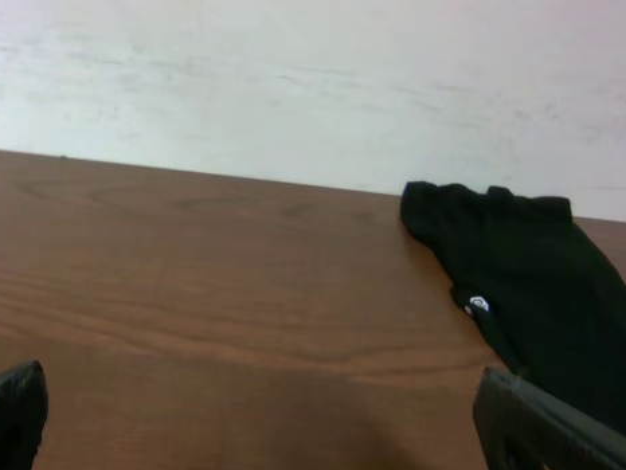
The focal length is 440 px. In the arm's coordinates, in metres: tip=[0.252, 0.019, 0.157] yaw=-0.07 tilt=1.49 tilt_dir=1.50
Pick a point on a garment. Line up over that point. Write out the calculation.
Garment: at (591, 335)
Spot straight below the gripper: below the picture
Offset right in the picture ≈ 0.288 m
Offset up in the picture ≈ 0.220 m
Picture right, in the arm's axes = (cos(yaw), sin(yaw)) = (cos(-0.07), sin(-0.07)) = (0.998, -0.070)
Picture up, in the arm's axes = (-sin(yaw), cos(yaw)) = (0.070, 0.998)
Move = offset right · picture right + offset up · picture up = 0.288 · (0.998, -0.070) + 0.220 · (0.070, 0.998) = (0.303, 0.199) m
Target = tip + move = (0.252, 0.019) + (0.303, 0.199) = (0.555, 0.218) m
Distance to move = √(0.303² + 0.199²) = 0.363 m
Lined up to begin with (within 0.02 m)? 0.363 ≥ 0.02, so no
